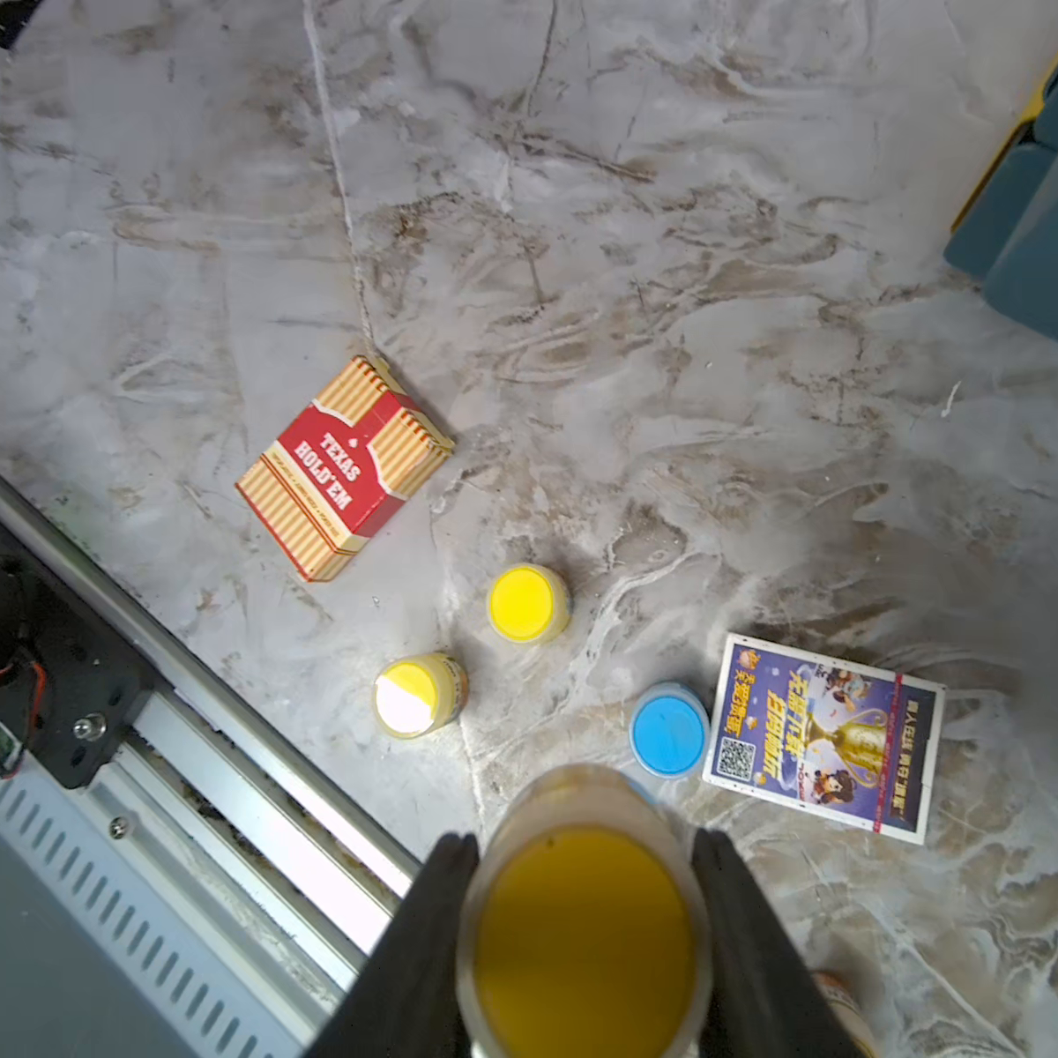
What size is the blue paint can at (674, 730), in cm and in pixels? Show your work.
Real size ~ 3.2 cm
Endpoints: (629, 730), (709, 730)
Apparent size = 709 - 629 = 80 px
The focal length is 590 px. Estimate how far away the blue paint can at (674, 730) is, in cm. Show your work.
Depth = focal length * real size / apparent size = 590 * 3.2 / 80 = 23.6 cm
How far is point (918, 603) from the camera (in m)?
0.263
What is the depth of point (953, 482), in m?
0.267
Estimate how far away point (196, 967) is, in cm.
29.1
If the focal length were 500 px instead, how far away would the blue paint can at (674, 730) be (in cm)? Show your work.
Depth = focal length * real size / apparent size = 500 * 3.2 / 80 = 20.0 cm
